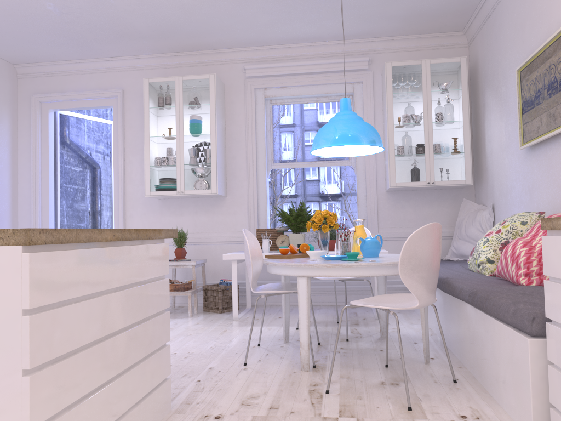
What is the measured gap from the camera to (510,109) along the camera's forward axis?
4.08 m

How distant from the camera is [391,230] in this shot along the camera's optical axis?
17.5 ft

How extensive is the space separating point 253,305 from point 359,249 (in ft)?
7.52

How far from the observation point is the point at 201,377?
276 centimetres

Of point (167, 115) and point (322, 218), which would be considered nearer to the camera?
point (322, 218)

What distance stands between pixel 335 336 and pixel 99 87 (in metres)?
4.13

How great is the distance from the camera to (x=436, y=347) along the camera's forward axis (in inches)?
130

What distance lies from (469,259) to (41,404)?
3.09 m

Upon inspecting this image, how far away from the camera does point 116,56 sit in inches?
225

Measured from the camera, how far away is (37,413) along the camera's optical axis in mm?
1289

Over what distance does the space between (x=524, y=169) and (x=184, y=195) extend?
10.9 ft

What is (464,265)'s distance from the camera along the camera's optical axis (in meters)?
4.31

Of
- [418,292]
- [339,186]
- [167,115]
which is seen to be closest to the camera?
[418,292]

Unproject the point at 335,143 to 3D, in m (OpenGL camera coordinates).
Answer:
(0.39, 0.48, -3.45)

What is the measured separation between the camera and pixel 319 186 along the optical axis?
8804 millimetres

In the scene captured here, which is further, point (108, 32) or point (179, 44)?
point (179, 44)

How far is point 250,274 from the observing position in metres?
3.12

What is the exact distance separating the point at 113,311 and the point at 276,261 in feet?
4.72

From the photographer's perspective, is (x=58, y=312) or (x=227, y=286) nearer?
(x=58, y=312)

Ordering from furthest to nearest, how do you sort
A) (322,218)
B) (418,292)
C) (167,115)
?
(167,115) → (322,218) → (418,292)

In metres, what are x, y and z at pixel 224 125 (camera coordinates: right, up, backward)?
(-0.65, 0.98, -5.58)

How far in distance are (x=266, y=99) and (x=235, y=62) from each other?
555mm

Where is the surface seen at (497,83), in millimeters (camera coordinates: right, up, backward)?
(1966, 1151, -4407)
